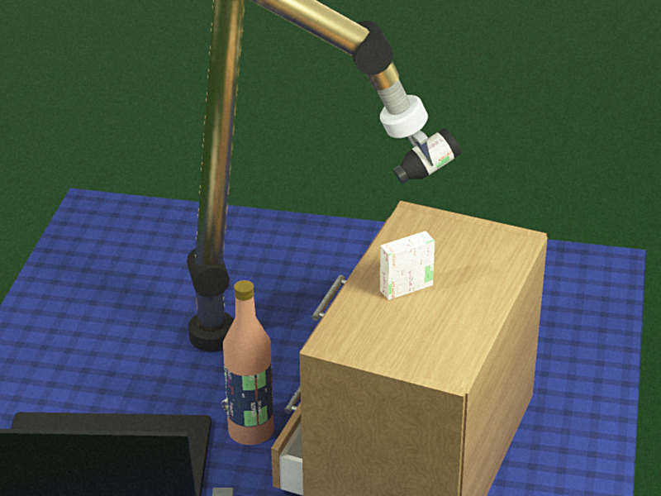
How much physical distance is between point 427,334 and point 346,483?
0.886 ft

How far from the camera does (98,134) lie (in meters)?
4.584

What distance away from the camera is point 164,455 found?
7.508 ft

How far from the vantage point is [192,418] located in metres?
2.573

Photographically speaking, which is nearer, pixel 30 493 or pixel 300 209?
pixel 30 493

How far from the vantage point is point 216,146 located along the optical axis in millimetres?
2502

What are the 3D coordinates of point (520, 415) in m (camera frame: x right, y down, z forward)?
(0.318, 0.279, 2.569)

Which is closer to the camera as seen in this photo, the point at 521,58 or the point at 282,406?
the point at 282,406

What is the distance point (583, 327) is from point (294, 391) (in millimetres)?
545

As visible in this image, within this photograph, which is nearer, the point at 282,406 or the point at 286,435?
the point at 286,435

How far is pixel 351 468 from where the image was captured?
2.301 meters

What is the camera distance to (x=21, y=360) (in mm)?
2716

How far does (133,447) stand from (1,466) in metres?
0.213

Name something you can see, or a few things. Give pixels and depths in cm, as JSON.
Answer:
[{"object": "box", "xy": [406, 265], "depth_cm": 228.7}, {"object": "laptop", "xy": [103, 455], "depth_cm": 229.3}]

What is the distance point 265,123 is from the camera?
4.626 meters

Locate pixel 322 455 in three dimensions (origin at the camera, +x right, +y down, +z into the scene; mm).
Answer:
(-12, 312, 2311)

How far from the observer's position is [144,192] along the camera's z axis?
14.221ft

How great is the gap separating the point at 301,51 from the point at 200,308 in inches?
94.66
